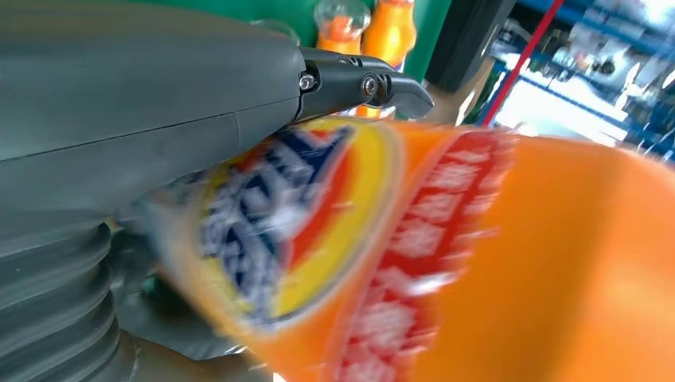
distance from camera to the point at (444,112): 104.0 centimeters
